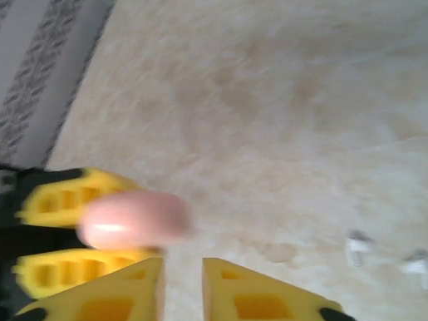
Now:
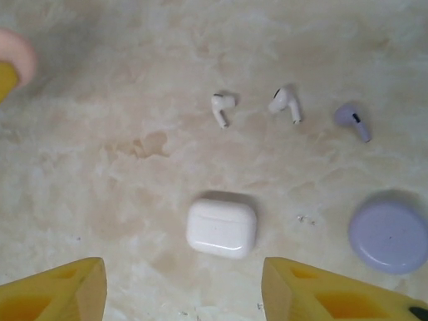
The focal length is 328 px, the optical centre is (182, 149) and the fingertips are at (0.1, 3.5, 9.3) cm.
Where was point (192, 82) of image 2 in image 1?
[331, 212]
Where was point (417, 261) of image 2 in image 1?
out of view
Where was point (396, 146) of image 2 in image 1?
out of view
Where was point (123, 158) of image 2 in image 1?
[253, 254]
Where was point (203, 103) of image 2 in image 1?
[338, 235]
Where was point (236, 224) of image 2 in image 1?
out of view
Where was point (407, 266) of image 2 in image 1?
out of view
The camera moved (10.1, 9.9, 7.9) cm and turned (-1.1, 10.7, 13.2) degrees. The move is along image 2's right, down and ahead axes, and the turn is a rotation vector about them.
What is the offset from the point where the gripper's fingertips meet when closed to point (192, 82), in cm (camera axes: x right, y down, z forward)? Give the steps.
Same point in image 1: (331, 212)
Lens distortion: small
With the camera's turn undone = (331, 212) rotated by (1.1, -10.7, -13.2) degrees = (271, 175)
Disparity in y = 175 - 82 = 93 px
Pixels from centre = 175 - 149 = 26 px
Depth = (focal length * move down - pixels from centre * move ahead) / disparity = (328 * 9.9 - 26 * 7.9) / 93 = (3247.2 - 205.4) / 93 = 3041.8 / 93 = 32.7 cm
Right of the camera = (x - centre x) * depth / focal length = (192 - 182) * 32.7 / 328 = 1.0 cm
Down from the camera = (y - centre y) * depth / focal length = (82 - 149) * 32.7 / 328 = -6.7 cm
From the fingertips = (right, down, depth) - fingertips = (1.0, -6.7, 32.7) - (0.1, 3.5, 9.3) = (0.9, -10.2, 23.4) cm
Between the fingers? no
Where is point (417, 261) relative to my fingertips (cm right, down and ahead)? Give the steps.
Same point in image 1: out of view, so can't triangulate
Depth ~ 20.8 cm
Right of the camera ~ 15.1 cm
Down from the camera ~ 7.2 cm
From the fingertips = (right, down, depth) - fingertips = (15.1, 7.2, 20.8) - (0.1, 3.5, 9.3) = (15.0, 3.7, 11.5) cm
Between the fingers? no
